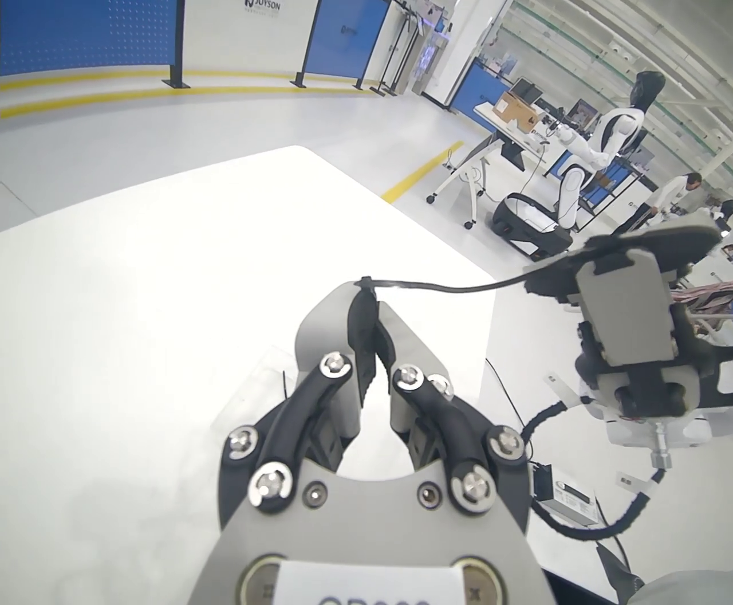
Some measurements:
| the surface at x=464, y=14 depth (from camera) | 13.2 feet |
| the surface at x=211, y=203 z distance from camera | 1.4 feet |
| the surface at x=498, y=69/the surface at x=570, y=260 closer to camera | the surface at x=570, y=260 |
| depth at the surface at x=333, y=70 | 10.9 feet |
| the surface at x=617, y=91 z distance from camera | 13.0 feet |
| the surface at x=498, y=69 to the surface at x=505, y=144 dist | 13.1 feet |
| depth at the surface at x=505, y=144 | 6.5 feet |
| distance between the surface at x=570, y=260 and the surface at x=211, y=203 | 1.6 feet |
